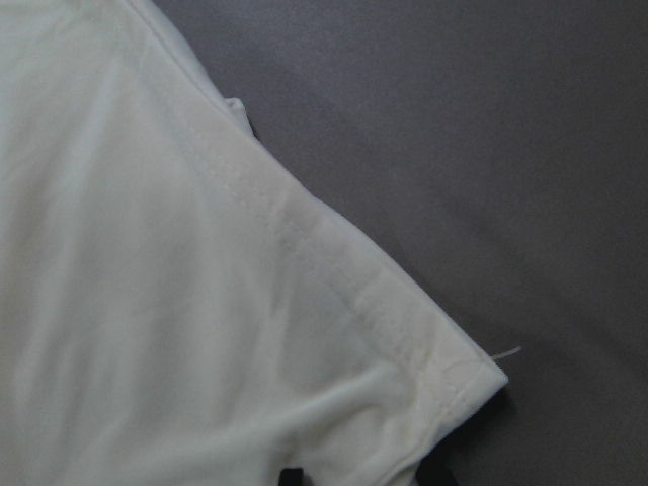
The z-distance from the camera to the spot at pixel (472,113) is 165 mm.
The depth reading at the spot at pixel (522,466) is 147 mm.
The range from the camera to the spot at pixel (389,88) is 170 mm.
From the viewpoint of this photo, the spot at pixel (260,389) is 158 mm away.
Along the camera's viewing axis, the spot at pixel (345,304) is 157 mm out.
